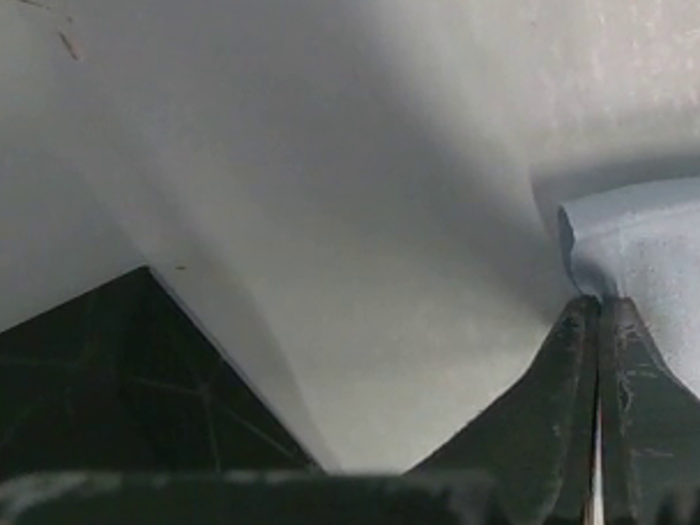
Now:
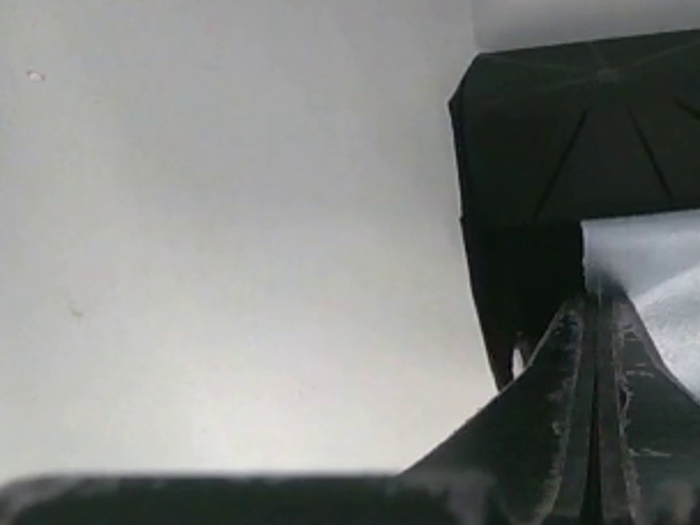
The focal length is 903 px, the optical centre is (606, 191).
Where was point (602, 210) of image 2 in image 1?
moved
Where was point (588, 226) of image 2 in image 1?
moved
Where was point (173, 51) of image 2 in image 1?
out of view
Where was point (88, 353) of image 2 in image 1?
out of view
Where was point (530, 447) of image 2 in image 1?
on the gripper
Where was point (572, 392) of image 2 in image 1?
on the gripper
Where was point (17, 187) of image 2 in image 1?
out of view
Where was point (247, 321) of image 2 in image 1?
out of view
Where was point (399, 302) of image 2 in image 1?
out of view
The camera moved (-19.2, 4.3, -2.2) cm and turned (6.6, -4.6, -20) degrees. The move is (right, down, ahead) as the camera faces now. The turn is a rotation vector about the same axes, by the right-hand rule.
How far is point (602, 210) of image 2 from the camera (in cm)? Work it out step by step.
Same point in image 1: it moved, so can't triangulate
Estimated depth ≈ 13.3 cm
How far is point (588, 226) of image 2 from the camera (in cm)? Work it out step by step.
Same point in image 1: it moved, so can't triangulate
Estimated depth ≈ 13.8 cm
